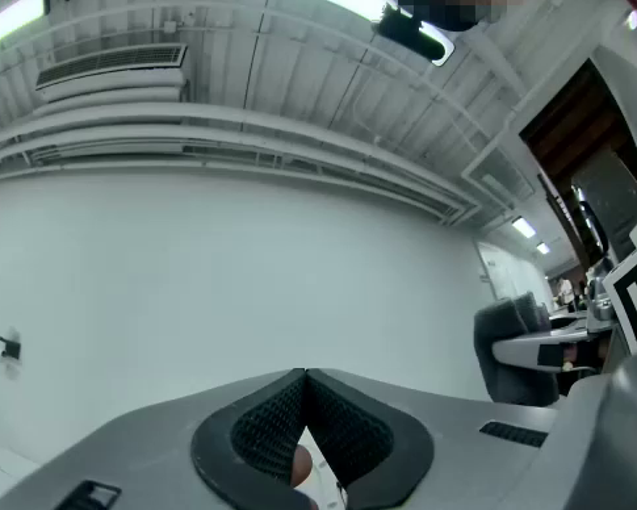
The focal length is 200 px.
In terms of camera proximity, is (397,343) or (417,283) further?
(417,283)

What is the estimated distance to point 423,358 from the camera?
1.266 meters

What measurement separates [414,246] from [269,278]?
1418mm

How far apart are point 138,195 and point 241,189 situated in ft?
2.458

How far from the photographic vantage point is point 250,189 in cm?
142.6

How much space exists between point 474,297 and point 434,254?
0.735 meters

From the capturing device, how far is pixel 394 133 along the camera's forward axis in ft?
5.381

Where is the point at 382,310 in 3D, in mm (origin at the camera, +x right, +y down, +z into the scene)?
(453, 383, 1326)

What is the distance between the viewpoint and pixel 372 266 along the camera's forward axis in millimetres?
1492

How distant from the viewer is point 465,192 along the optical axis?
191.2 centimetres

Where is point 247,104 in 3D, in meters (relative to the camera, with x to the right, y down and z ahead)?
(-0.513, -1.166, 1.275)

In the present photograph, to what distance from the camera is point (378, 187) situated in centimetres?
183.3

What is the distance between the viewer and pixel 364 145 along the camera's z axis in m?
1.391

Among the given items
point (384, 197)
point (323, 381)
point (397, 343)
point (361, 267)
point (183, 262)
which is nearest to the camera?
point (323, 381)

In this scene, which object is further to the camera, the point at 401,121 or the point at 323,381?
the point at 401,121

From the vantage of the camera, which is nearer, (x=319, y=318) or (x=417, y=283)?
(x=319, y=318)

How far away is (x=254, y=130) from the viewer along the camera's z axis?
1.412 metres

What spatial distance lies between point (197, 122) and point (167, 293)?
1.287 meters

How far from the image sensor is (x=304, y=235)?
139.1 centimetres

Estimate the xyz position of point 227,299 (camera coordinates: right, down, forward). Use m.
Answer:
(-0.486, 0.234, 0.979)

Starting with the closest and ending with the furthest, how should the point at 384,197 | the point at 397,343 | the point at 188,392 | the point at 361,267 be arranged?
1. the point at 188,392
2. the point at 397,343
3. the point at 361,267
4. the point at 384,197

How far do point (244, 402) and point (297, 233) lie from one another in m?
1.340

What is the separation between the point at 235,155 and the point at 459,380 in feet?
8.475
